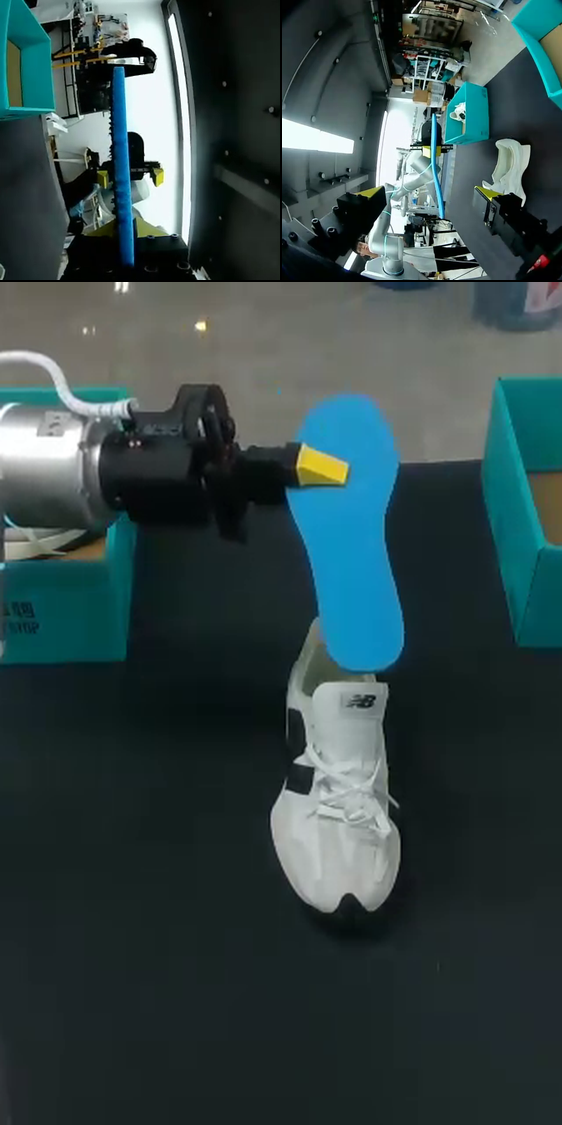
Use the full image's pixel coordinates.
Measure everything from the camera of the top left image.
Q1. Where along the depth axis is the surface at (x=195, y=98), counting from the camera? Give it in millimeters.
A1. 3042mm

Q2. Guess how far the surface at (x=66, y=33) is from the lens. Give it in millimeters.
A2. 2623mm

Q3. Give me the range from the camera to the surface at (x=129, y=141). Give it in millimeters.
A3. 402mm

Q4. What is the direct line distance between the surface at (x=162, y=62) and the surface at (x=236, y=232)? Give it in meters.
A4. 3.649m

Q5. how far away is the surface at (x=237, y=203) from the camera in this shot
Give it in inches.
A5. 113.4in

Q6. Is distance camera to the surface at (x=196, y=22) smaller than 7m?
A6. yes

